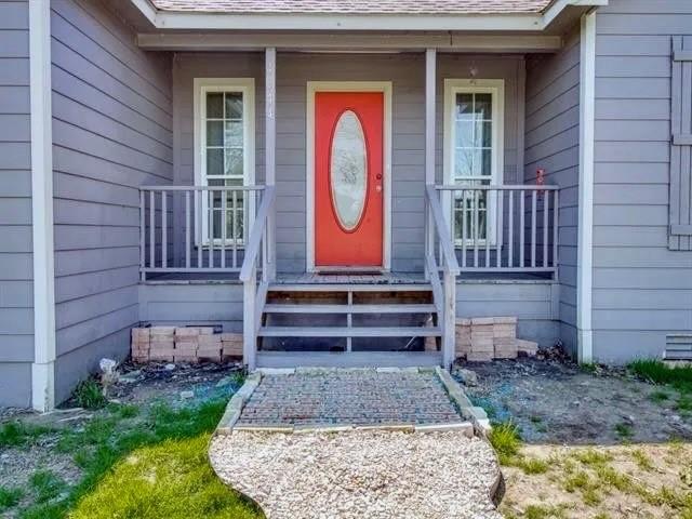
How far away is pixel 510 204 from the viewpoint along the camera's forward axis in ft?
17.0

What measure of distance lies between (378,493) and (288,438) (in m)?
0.73

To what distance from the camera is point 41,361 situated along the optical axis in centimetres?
367

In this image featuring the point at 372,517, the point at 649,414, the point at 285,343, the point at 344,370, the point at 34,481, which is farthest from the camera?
the point at 285,343

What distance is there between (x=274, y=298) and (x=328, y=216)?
4.62 feet

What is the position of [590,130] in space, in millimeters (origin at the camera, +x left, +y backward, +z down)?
(-2034, -4684, -1073)

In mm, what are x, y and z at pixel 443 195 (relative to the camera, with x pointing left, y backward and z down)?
(-1065, -6141, -701)

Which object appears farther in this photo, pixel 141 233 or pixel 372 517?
pixel 141 233

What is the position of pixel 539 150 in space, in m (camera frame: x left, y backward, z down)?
(-1.97, -5.75, -1.11)

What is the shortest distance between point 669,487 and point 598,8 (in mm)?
3726

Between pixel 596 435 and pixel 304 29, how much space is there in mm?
3915

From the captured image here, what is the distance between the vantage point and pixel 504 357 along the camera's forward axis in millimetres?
4977

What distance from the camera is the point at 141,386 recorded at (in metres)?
4.26

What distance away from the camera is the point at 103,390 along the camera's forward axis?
4.04 m

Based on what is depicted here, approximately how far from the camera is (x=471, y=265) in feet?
19.8

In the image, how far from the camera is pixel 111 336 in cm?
459

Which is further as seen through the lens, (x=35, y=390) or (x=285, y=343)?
(x=285, y=343)

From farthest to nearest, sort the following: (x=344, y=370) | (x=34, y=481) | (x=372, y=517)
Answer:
(x=344, y=370)
(x=34, y=481)
(x=372, y=517)

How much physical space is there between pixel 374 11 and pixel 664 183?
112 inches

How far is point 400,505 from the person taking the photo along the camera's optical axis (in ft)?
7.73

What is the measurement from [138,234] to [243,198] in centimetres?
112

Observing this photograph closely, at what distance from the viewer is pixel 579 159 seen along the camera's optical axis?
4789 millimetres

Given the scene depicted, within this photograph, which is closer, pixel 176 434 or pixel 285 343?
pixel 176 434
